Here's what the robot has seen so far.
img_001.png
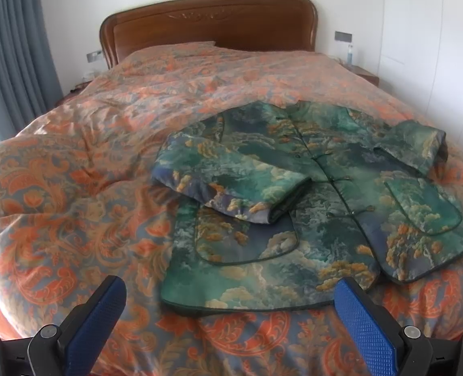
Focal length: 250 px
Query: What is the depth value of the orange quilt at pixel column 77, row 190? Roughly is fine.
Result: About 0.46 m
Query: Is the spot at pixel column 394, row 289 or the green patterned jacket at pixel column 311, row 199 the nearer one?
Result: The spot at pixel column 394, row 289
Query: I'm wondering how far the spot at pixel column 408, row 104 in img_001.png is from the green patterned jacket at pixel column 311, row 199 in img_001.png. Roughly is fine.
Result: About 1.99 m
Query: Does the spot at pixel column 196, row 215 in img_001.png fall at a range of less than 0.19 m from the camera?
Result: No
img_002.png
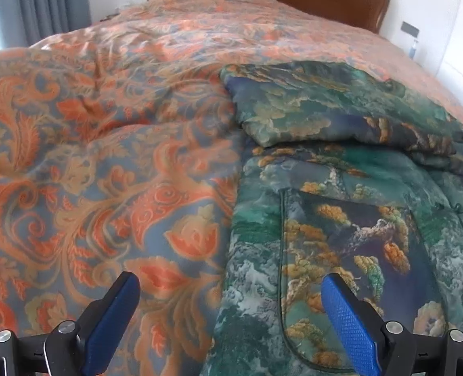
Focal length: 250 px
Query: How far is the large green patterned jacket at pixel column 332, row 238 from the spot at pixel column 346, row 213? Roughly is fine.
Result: About 0.03 m
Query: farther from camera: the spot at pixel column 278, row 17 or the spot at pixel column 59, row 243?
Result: The spot at pixel column 278, row 17
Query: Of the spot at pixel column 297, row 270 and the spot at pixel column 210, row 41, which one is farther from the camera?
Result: The spot at pixel column 210, row 41
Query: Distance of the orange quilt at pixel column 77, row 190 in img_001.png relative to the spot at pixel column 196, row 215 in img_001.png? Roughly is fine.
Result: About 0.30 m
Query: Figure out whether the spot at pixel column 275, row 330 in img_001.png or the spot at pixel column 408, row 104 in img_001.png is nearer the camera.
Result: The spot at pixel column 275, row 330 in img_001.png
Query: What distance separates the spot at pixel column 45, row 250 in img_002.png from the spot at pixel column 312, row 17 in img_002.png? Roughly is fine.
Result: About 1.67 m
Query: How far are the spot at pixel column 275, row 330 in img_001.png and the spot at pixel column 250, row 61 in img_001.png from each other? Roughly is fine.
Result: About 1.51 m
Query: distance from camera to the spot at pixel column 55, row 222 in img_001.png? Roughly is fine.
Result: About 0.35 m
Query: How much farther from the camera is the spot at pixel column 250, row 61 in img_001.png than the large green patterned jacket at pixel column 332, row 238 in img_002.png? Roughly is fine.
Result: 1.25 m
